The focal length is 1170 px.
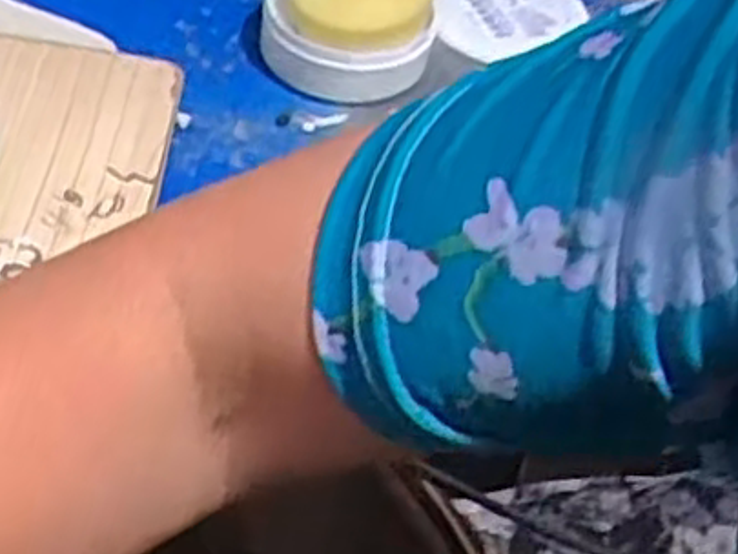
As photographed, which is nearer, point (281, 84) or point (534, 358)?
point (534, 358)

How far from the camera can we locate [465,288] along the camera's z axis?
23.7 cm

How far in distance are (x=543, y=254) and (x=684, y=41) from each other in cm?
4.6

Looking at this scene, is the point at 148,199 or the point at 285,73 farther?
the point at 285,73

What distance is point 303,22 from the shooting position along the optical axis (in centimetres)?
72.5

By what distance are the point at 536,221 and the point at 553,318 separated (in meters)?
0.019

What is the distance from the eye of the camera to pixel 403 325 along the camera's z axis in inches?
9.56

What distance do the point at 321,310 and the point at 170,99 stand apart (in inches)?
15.64

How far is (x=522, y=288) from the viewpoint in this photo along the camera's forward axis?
23.4 cm

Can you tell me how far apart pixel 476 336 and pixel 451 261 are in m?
0.016

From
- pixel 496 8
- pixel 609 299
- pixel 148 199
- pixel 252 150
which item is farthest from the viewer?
pixel 496 8

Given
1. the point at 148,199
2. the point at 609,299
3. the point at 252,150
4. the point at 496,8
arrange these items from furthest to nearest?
the point at 496,8, the point at 252,150, the point at 148,199, the point at 609,299

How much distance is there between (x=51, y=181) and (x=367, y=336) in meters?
0.363

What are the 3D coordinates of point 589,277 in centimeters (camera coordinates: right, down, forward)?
(4.1, 0.0, 23.0)

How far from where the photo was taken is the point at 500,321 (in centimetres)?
23.7

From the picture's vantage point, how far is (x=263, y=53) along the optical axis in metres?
0.733

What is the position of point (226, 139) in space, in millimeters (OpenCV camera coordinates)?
(-83, -81, 685)

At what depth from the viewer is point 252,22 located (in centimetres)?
76.5

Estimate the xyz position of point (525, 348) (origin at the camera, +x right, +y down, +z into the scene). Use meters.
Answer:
(0.031, 0.014, 0.239)

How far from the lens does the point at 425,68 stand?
0.723 m

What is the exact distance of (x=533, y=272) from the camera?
233 millimetres

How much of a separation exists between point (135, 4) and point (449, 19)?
212mm

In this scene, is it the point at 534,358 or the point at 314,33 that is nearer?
the point at 534,358
